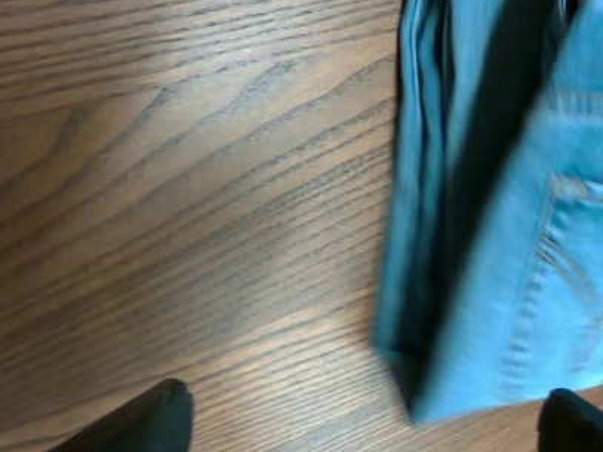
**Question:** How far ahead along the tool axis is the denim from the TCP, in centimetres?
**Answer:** Approximately 19 cm.

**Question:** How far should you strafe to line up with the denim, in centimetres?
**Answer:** That's 12 cm right.

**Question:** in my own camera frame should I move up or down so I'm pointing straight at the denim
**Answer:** The gripper should go up.

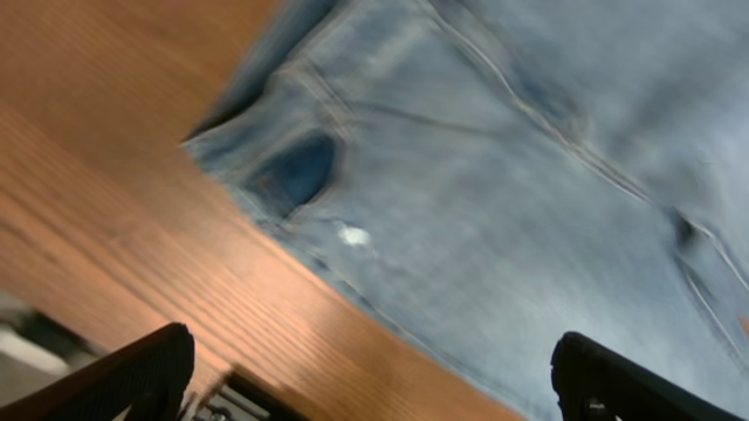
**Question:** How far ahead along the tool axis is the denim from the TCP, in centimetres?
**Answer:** Approximately 21 cm.

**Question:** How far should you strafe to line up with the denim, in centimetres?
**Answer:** That's 8 cm right.

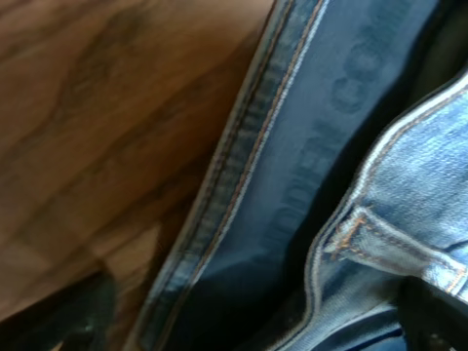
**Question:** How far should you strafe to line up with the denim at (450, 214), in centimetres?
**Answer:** That's 5 cm right.

